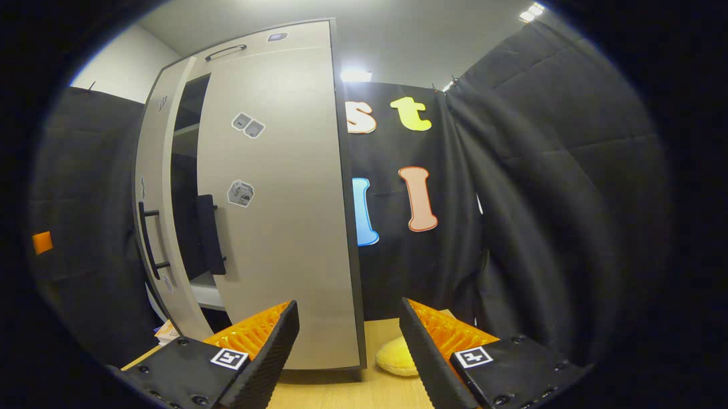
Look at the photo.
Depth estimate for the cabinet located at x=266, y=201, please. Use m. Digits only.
0.284
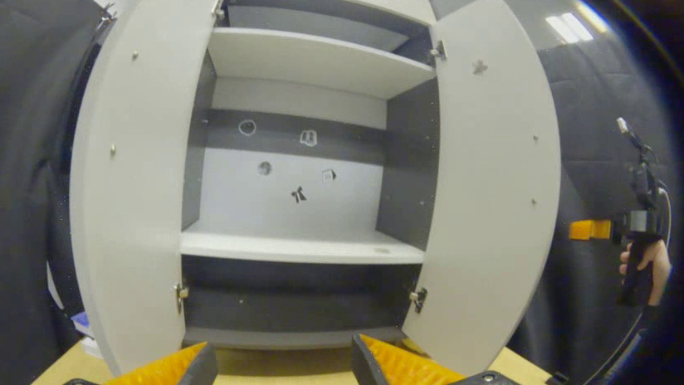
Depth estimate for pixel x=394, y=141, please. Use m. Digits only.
0.745
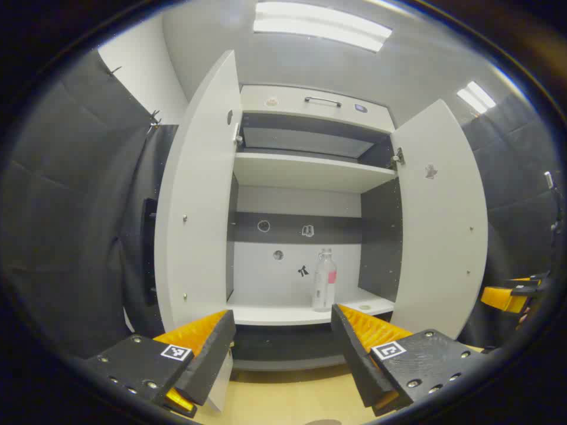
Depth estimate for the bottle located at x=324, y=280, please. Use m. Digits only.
0.462
